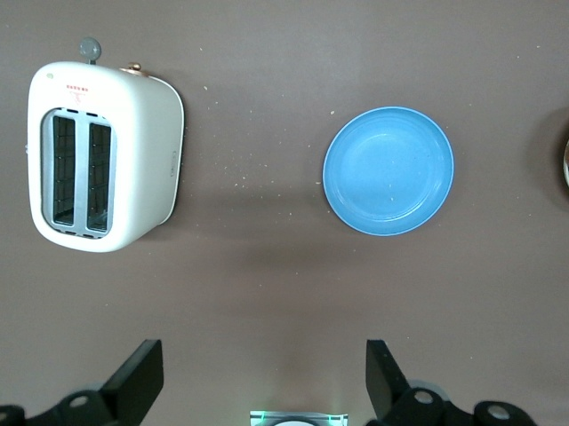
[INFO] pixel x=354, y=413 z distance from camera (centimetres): 68.0
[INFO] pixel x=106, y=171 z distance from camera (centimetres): 44.2
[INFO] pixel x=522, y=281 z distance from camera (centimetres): 59.1
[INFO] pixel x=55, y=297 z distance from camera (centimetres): 63.0
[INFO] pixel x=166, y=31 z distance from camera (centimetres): 50.3
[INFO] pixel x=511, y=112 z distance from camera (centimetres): 51.8
